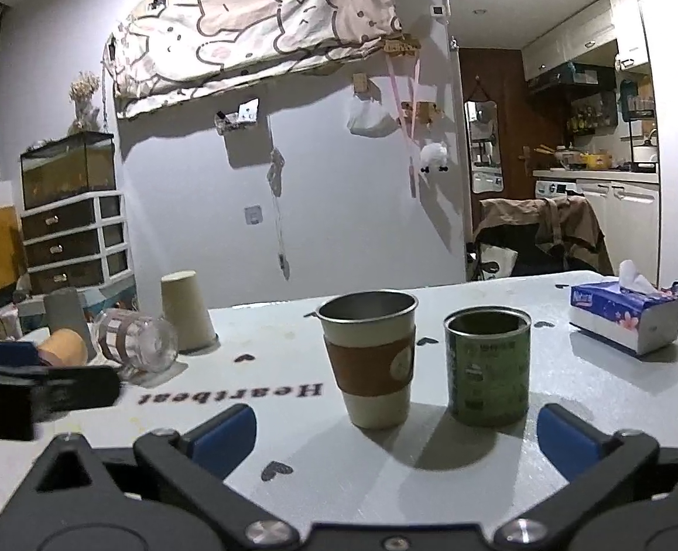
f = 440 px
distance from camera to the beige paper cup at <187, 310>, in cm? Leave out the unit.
58.4
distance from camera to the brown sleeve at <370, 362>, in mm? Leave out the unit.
328
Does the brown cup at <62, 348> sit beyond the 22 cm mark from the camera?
yes
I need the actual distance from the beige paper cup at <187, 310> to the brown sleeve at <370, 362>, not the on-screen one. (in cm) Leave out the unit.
35.0
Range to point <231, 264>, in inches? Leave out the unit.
54.4
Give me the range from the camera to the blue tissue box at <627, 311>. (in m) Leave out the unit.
0.379
